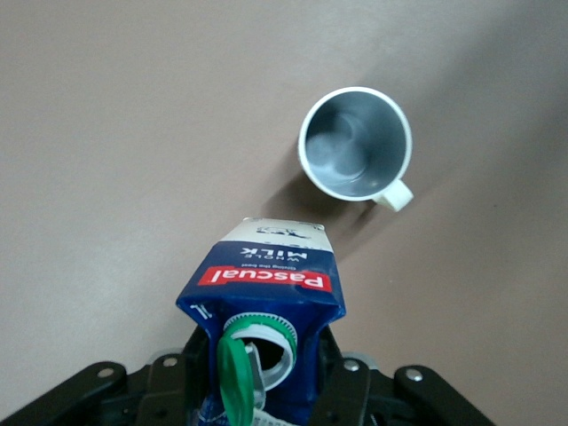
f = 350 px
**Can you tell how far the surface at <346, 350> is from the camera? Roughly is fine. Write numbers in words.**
Thirty-nine centimetres

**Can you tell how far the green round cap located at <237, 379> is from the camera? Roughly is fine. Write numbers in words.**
Twelve centimetres

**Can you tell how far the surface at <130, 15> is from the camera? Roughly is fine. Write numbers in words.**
Thirty-two centimetres

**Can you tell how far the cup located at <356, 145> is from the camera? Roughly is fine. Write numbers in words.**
Thirty-four centimetres

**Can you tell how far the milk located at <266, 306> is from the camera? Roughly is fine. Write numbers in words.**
Thirteen centimetres

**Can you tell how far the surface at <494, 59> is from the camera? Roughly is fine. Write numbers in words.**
Thirty-four centimetres

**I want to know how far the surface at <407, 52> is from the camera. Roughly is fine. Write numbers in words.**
Thirty-three centimetres

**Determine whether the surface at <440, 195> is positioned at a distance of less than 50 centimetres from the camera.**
Yep

